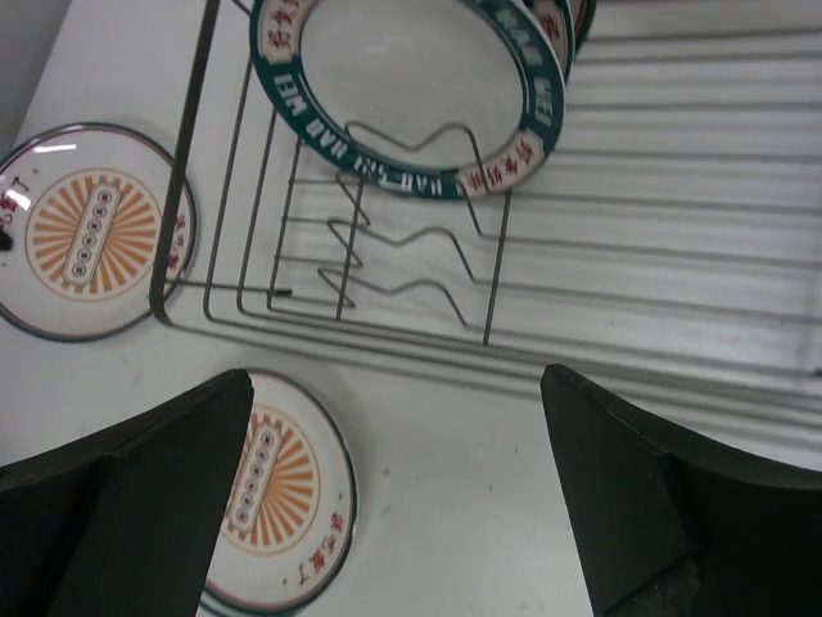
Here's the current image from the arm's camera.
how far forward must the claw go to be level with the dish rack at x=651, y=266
About 14.6 cm.

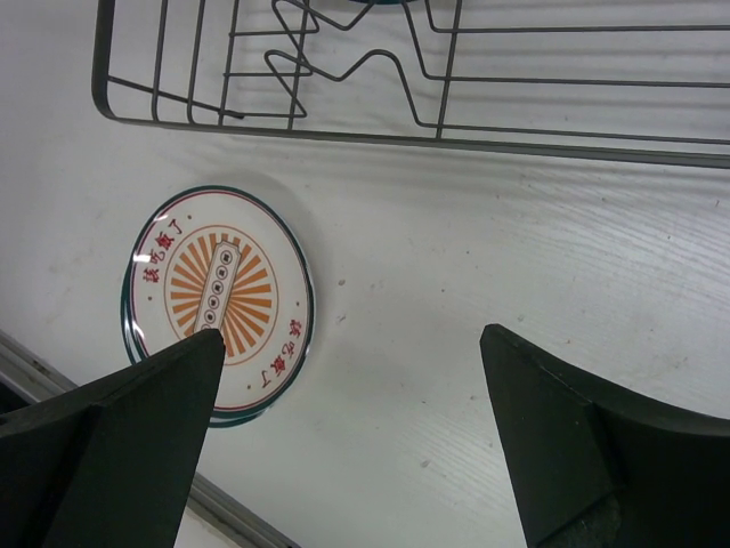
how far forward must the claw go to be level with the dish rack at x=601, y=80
About 18.9 cm.

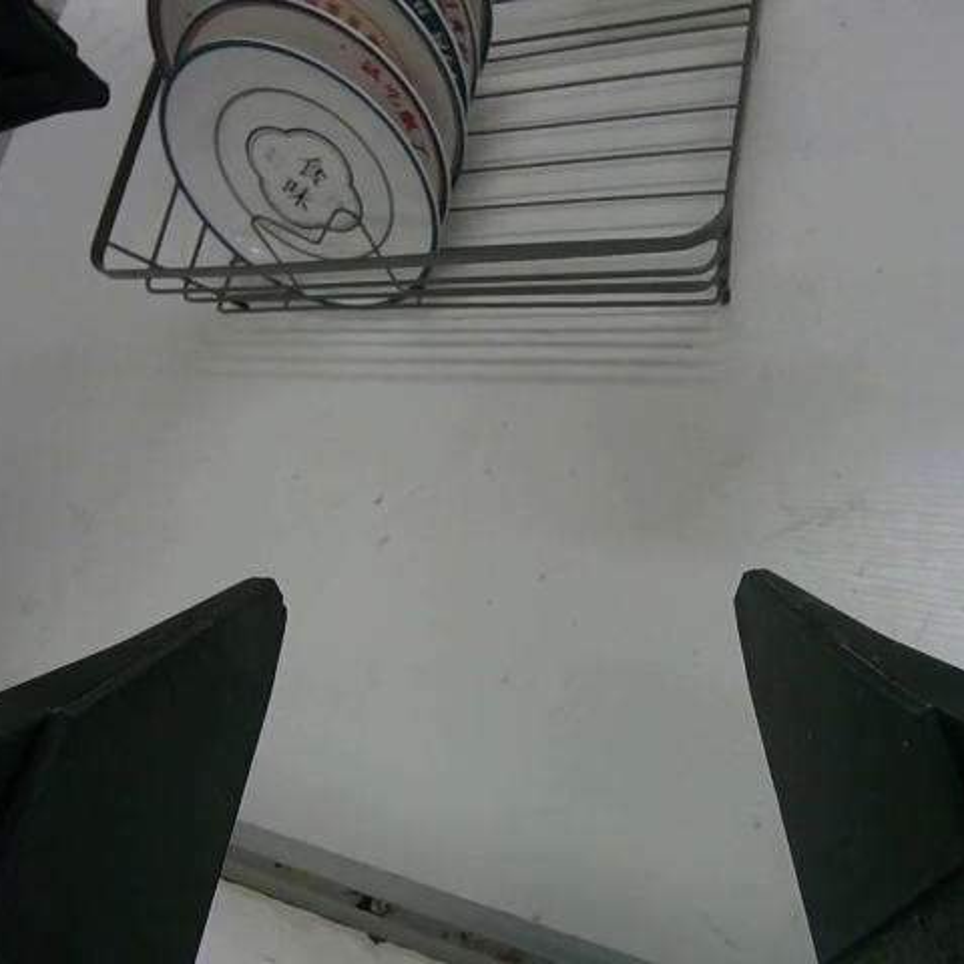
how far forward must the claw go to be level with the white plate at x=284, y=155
About 37.2 cm.

